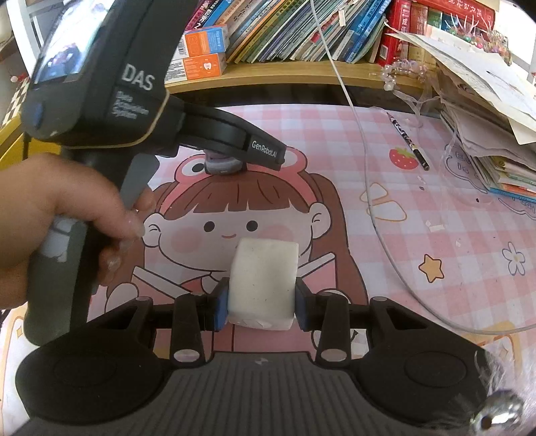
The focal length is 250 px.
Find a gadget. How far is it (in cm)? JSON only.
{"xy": [219, 165], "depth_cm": 23.0}
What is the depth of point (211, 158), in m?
0.23
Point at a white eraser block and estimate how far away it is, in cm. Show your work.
Pixel: (265, 282)
Endpoints: (259, 329), (266, 238)
Size in the image = sqrt((266 - 259)**2 + (329 - 238)**2) = 91 px
Real size ~ 5.1 cm
Depth = focal length * real size / size in the image = 250 * 5.1 / 91 = 14.0 cm
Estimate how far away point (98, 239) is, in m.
0.10
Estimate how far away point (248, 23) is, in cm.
31.1
